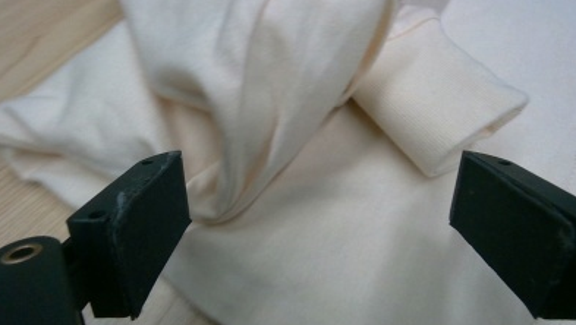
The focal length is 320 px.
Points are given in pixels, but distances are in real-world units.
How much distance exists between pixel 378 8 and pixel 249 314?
10.3 centimetres

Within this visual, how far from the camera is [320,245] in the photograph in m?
0.106

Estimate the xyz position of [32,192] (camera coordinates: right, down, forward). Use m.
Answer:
(-0.094, 0.011, 0.117)

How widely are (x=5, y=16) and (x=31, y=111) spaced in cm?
10.5

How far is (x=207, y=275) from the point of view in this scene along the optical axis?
10.1cm

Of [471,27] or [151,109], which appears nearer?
[151,109]

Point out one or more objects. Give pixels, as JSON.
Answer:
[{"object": "bunched sleeve", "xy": [276, 78]}]

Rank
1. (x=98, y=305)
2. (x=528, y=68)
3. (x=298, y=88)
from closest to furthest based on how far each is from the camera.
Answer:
(x=98, y=305), (x=298, y=88), (x=528, y=68)

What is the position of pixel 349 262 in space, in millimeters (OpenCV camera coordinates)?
(20, 33, 103)

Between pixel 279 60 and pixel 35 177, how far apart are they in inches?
4.00

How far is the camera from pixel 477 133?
4.49 inches

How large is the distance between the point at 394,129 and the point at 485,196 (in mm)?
48

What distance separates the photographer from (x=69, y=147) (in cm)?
10.7

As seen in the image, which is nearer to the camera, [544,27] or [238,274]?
[238,274]

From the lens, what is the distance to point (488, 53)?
150mm

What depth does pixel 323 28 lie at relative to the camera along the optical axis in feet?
0.321

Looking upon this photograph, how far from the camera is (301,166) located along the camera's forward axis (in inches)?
4.75

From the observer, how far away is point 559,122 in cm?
13.0
